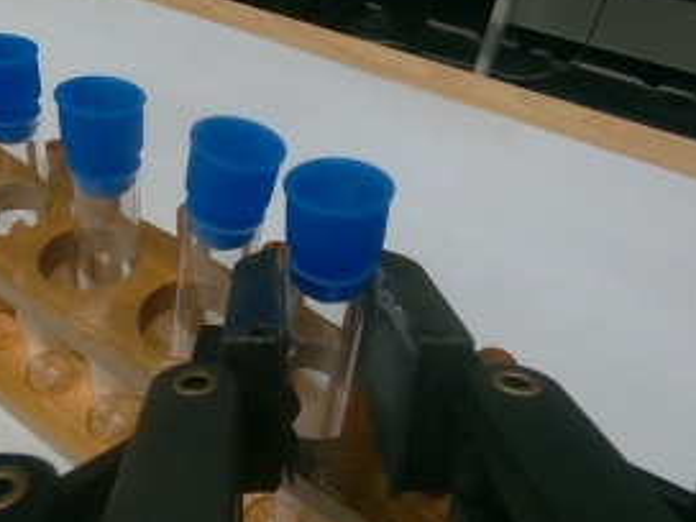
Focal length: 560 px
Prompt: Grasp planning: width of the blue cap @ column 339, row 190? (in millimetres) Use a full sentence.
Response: Measured across, the blue cap @ column 339, row 190 comes to 13 millimetres.

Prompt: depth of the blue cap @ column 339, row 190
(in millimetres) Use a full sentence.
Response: In camera coordinates, the blue cap @ column 339, row 190 has a depth of 74 millimetres.

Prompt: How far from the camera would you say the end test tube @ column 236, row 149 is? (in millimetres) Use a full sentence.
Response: The camera depth at the end test tube @ column 236, row 149 is 80 millimetres.

